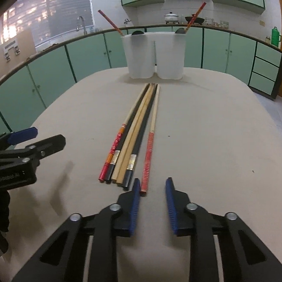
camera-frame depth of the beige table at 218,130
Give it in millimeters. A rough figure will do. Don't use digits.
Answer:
One hundred sixty-five millimetres
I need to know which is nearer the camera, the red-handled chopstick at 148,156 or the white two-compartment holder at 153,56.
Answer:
The red-handled chopstick
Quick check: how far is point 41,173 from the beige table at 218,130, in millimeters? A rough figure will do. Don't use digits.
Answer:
Two hundred sixty-eight millimetres
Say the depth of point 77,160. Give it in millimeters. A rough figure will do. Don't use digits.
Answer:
One hundred sixty-four millimetres
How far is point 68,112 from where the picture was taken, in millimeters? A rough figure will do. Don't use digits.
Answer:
Two hundred sixty-six millimetres
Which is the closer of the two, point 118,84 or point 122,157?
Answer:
Point 122,157
